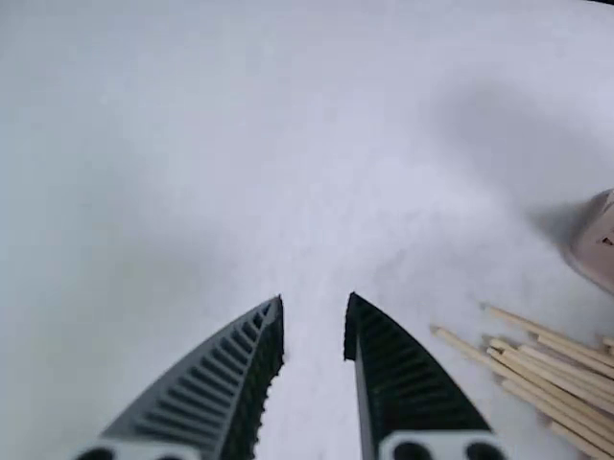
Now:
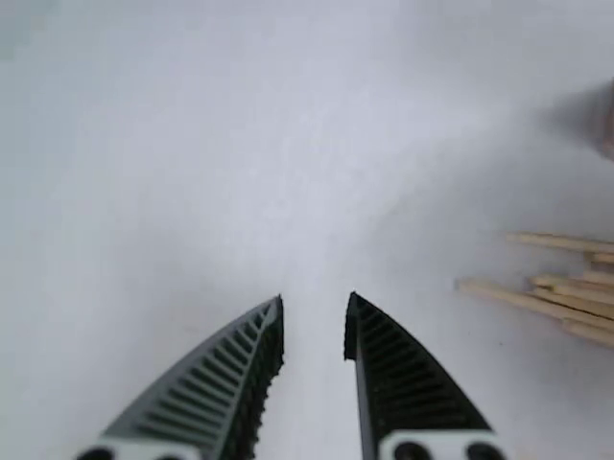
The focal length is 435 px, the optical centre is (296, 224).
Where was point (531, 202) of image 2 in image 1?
[503, 283]
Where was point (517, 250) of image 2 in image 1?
[484, 317]
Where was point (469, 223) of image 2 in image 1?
[455, 287]
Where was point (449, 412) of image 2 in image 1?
on the gripper
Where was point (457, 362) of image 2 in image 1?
hidden
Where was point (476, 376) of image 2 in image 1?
hidden
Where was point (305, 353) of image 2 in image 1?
[307, 354]
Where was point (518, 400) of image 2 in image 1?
hidden
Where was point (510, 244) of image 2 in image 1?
[480, 311]
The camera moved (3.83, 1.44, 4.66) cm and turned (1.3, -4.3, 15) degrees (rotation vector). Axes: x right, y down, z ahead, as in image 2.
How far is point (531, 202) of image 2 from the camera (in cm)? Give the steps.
Match in image 1: (503, 283)
Lens distortion: small
Without the rotation = (503, 283) rotated by (-1.3, 4.3, -15) degrees = (555, 233)
Parallax in y = 233 - 202 = 31 px
Pixels from centre = 233 - 224 = 9 px
Depth = (focal length · move down - pixels from centre · move ahead) / parallax = (435 · 1.44 - 9 · 4.66) / 31 = (626.4 - 41.94) / 31 = 584.46 / 31 = 18.9 cm
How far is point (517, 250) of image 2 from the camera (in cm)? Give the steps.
Match in image 1: (484, 317)
Lens distortion: small
Without the rotation = (484, 317) rotated by (-1.3, 4.3, -15) degrees = (545, 273)
Parallax in x = 545 - 517 = 28 px
Pixels from centre = 545 - 296 = 249 px
Depth = (focal length · move right - pixels from centre · move ahead) / parallax = (435 · 3.83 - 249 · 4.66) / 28 = (1666.05 - 1160.34) / 28 = 505.71 / 28 = 18.1 cm
